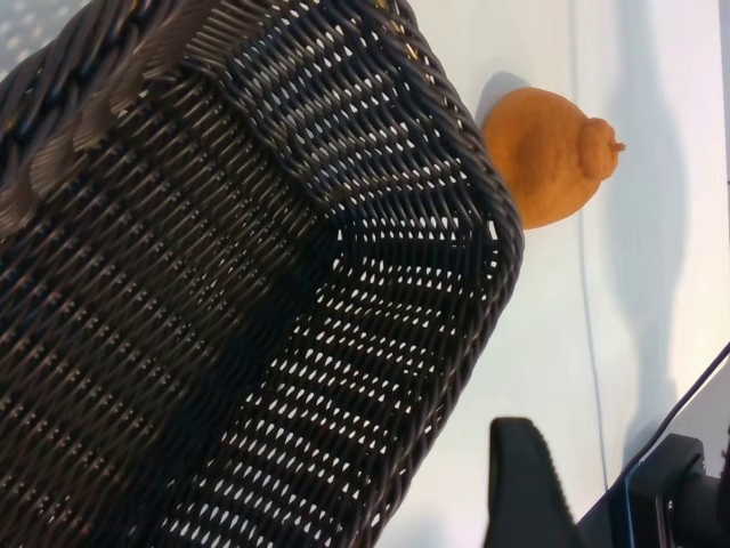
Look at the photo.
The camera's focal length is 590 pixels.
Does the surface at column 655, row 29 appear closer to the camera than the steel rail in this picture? not visible
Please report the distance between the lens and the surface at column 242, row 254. approximately 0.308m
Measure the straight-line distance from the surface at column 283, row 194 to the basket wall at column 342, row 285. approximately 0.062m
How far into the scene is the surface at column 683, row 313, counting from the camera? approximately 0.784m
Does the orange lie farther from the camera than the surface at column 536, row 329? nope
